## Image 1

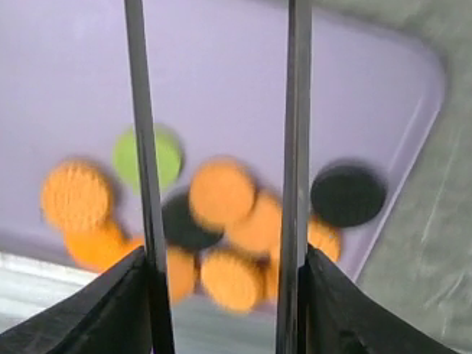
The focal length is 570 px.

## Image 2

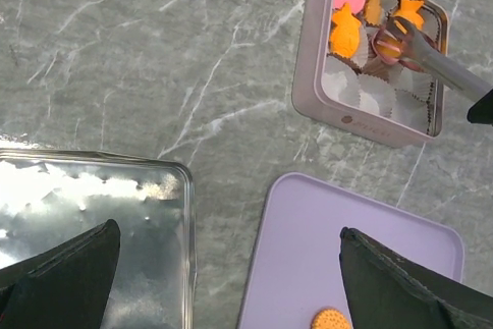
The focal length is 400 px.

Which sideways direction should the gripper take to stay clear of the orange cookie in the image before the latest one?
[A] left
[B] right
[B]
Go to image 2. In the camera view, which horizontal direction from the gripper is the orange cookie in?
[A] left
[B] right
[B]
